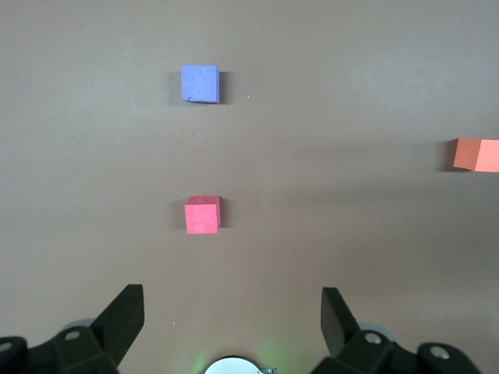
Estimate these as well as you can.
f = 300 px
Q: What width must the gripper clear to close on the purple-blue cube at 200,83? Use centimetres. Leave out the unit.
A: 6.6
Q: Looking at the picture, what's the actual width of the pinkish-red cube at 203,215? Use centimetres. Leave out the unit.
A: 6.7
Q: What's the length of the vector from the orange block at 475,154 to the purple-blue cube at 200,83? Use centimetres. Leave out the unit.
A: 52.4
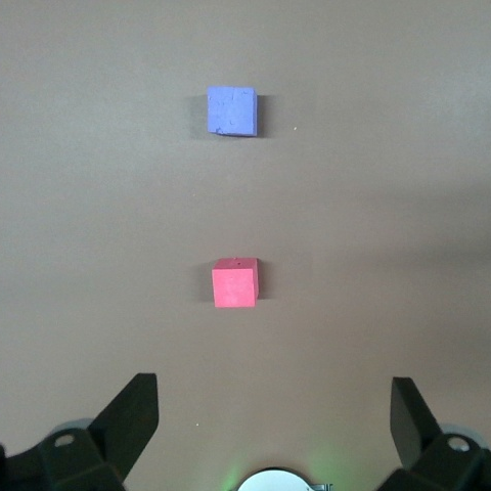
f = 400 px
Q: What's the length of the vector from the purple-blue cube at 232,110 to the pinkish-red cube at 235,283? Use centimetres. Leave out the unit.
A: 24.1
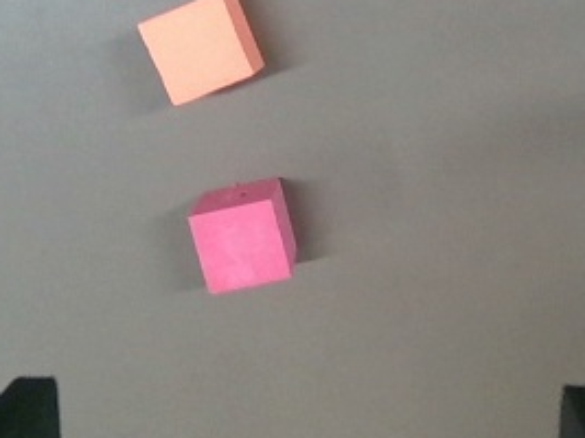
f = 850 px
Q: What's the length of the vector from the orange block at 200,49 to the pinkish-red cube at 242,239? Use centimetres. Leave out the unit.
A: 13.6
